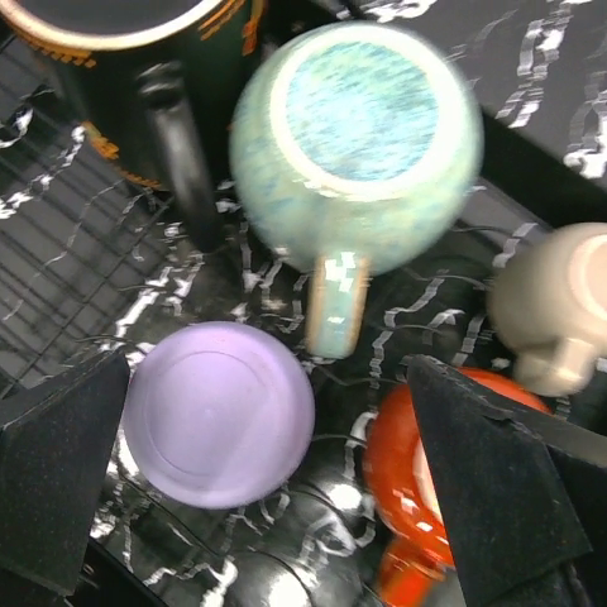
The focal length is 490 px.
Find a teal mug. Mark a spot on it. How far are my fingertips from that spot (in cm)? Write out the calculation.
Where the fingertips would meet: pixel (266, 372), depth ≈ 14.9 cm
Teal mug: pixel (355, 151), depth ≈ 18.2 cm
Forward = object depth - fingertip depth = 18.2 - 14.9 = 3.3 cm
Right of the fingertips ≈ 3.3 cm
Down from the fingertips ≈ -7.8 cm
Total distance = sqrt(forward^2 + right^2 + down^2) = sqrt(3.3^2 + 3.3^2 + (-7.8)^2) = 9.1 cm
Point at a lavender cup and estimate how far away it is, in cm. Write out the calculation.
Pixel: (218, 420)
Opposite edges: (151, 482), (285, 348)
Span in the image = sqrt((285 - 151)^2 + (482 - 348)^2) = 190 px
Actual span ≈ 5.7 cm
Depth = focal length * actual span / span in the image = 490 * 5.7 / 190 = 14.7 cm
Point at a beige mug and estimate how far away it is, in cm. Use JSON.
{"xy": [581, 297], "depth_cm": 20.5}
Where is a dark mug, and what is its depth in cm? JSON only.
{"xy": [153, 72], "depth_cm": 17.3}
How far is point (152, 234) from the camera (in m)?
0.297
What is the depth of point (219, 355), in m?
0.150
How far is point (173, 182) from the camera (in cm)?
19.3
